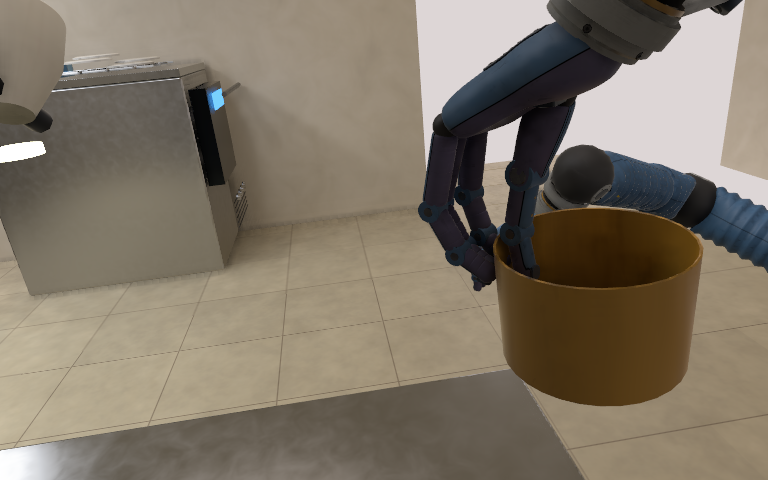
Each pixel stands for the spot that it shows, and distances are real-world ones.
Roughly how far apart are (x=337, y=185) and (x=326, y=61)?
1088mm

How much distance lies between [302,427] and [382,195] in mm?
3980

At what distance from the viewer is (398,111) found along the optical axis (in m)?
4.69

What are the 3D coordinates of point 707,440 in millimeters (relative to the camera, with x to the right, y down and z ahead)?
(1281, 794, 2083)

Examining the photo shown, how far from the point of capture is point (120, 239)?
3887mm

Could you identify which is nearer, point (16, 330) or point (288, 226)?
point (16, 330)

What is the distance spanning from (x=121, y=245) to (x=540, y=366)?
4129mm

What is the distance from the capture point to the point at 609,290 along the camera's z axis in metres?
0.27

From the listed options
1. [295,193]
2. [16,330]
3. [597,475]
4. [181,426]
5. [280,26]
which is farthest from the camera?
[295,193]

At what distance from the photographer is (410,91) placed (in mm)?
4640

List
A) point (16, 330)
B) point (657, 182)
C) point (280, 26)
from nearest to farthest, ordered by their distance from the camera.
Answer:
point (657, 182), point (16, 330), point (280, 26)

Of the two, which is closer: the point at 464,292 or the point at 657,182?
the point at 657,182

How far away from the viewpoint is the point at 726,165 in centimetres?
534.9

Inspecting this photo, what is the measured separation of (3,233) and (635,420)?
5.08 metres

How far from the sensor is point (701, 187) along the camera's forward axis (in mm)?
1061

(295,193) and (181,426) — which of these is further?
(295,193)

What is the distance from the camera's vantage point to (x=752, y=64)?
4.87 metres

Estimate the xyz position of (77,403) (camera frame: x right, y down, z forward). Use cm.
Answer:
(-156.1, 83.3, 267.9)

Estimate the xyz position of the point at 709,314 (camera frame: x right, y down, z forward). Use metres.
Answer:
(1.798, 0.412, 2.906)

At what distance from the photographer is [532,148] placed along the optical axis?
319 mm

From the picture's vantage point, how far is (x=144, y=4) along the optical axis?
13.555 ft

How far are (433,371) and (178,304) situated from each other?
1.93 metres

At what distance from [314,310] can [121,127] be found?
184.4 cm
